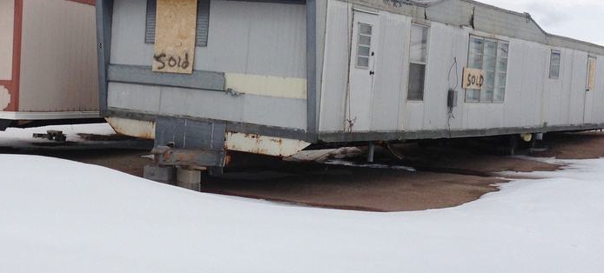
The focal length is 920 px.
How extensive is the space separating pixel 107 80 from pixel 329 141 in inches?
137

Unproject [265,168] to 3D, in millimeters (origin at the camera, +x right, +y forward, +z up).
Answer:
(-604, 15011, -517)

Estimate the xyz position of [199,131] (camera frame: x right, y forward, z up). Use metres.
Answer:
(-1.34, 12.05, 0.06)

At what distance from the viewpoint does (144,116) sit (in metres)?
12.6

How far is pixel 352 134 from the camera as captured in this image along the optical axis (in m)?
12.2

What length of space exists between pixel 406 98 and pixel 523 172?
4.21 meters

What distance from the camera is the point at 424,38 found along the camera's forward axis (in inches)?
549

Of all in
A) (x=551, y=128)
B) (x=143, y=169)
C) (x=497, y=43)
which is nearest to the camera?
(x=143, y=169)

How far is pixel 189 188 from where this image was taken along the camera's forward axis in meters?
11.3

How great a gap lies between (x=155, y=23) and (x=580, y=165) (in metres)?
9.49

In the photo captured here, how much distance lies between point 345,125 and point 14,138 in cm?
843

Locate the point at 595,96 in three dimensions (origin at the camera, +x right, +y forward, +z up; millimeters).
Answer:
(7100, 23105, 974)

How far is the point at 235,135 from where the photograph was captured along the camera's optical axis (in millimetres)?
11905

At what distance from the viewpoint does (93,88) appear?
49.6ft

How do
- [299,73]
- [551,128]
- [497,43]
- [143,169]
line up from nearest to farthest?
[299,73], [143,169], [497,43], [551,128]

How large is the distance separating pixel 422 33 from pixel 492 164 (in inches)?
193

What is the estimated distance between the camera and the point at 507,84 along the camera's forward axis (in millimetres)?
17437

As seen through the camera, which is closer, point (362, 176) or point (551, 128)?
point (362, 176)

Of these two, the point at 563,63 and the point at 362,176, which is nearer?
the point at 362,176

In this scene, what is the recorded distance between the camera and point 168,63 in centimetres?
1241

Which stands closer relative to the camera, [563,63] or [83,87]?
[83,87]

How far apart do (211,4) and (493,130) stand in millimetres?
7019

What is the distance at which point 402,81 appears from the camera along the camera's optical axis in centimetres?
1340
